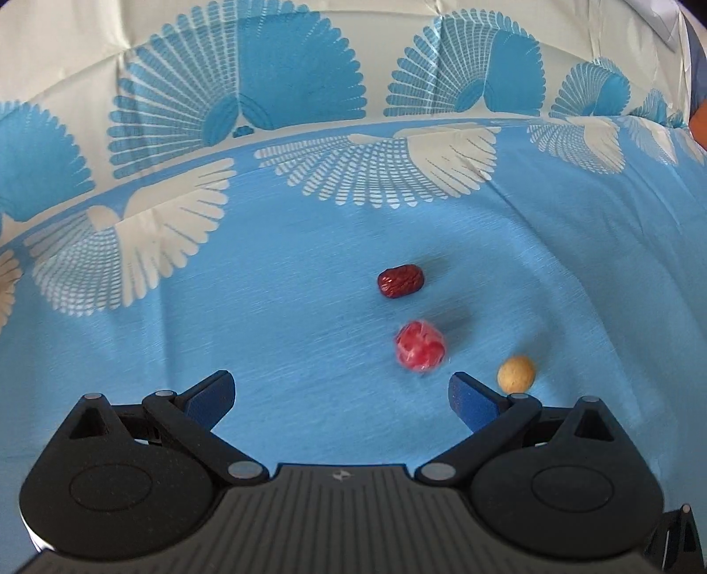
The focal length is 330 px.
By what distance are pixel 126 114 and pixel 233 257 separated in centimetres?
18.7

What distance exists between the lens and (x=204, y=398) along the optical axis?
10.6 centimetres

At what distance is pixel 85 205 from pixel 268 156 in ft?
0.689

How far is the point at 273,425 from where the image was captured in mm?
184

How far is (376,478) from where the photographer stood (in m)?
0.059

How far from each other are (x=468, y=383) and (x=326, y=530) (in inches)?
3.55

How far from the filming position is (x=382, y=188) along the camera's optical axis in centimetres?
28.3

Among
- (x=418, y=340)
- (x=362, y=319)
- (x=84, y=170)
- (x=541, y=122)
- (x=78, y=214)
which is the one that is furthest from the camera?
(x=541, y=122)

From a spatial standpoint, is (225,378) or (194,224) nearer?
(225,378)

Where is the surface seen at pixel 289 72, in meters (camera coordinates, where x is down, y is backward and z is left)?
(-0.216, -0.262, 0.053)

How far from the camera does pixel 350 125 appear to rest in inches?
12.74

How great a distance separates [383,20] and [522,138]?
0.219 m

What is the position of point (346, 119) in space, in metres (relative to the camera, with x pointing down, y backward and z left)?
(-0.189, -0.320, -0.002)

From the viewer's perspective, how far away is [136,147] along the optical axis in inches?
9.94

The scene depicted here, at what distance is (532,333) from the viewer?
0.679 feet

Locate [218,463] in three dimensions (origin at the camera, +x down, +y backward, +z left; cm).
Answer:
(3.7, -6.1, 2.7)

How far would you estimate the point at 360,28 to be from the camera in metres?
0.249

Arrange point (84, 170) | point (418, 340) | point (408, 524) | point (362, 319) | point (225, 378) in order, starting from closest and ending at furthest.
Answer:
point (408, 524), point (225, 378), point (418, 340), point (362, 319), point (84, 170)

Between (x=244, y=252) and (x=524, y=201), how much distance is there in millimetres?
261

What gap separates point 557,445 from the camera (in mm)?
61

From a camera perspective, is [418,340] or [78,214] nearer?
[418,340]

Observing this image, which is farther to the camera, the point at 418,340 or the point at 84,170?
the point at 84,170

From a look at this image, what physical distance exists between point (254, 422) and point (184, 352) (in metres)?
0.072
